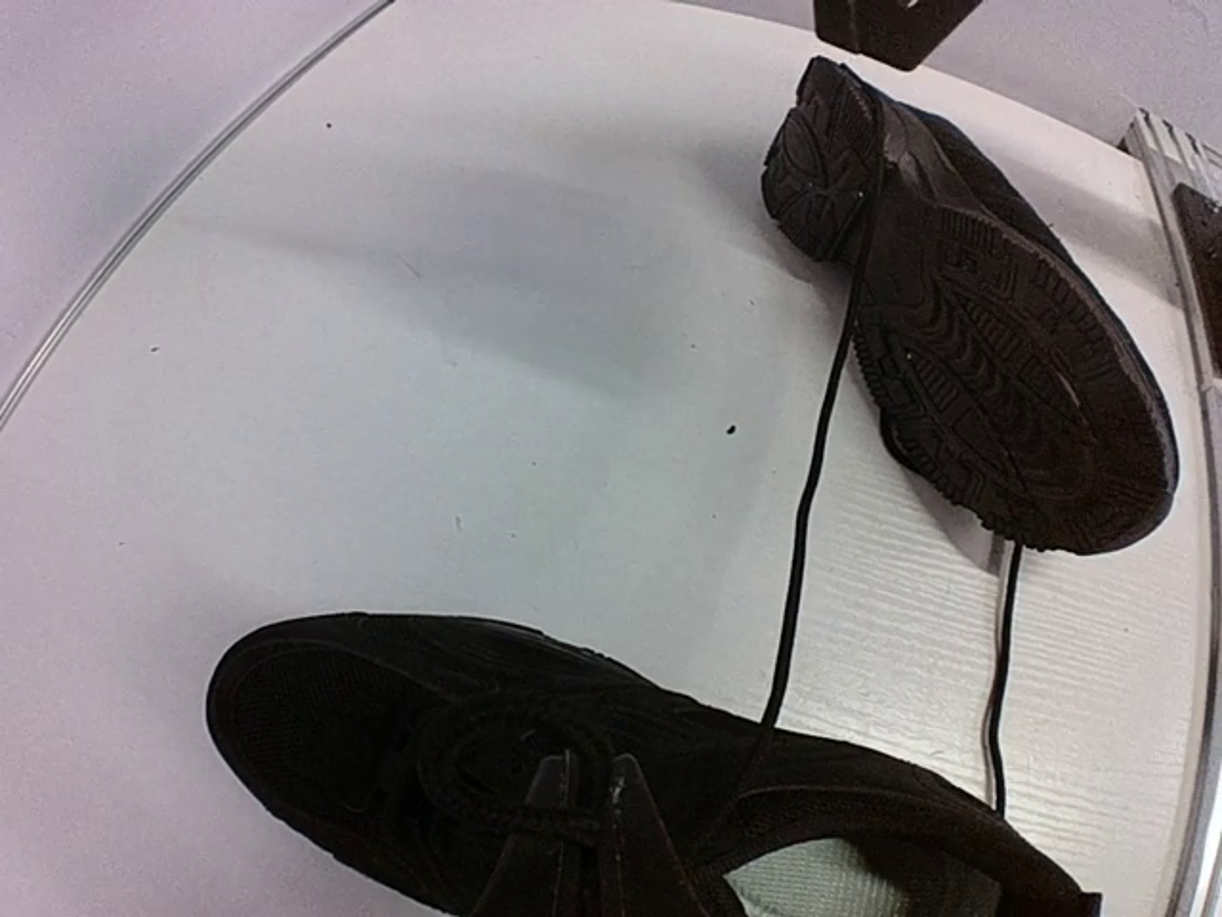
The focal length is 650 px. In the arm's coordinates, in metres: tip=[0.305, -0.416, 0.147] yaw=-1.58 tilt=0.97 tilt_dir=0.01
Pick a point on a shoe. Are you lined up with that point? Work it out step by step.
Shoe: at (1016, 392)
Where the gripper would land, going straight down: (609, 782)
Gap right in the image: about 0.151 m
Gap up in the image: about 0.117 m
Image right, in the arm's axes = (cos(yaw), sin(yaw)) = (cos(-1.58), sin(-1.58)) = (-0.009, -1.000)
Image up, in the arm's axes = (-sin(yaw), cos(yaw)) = (1.000, -0.009)
Move = gap right * image right + gap up * image up = 0.151 * (-0.009, -1.000) + 0.117 * (1.000, -0.009) = (0.116, -0.152) m
New position = tip + move = (0.305, -0.416) + (0.116, -0.152) = (0.421, -0.568) m
Distance to move = sqrt(0.116^2 + (-0.152)^2) = 0.191 m
Lined up (within 0.02 m)? 0.191 >= 0.02, so no
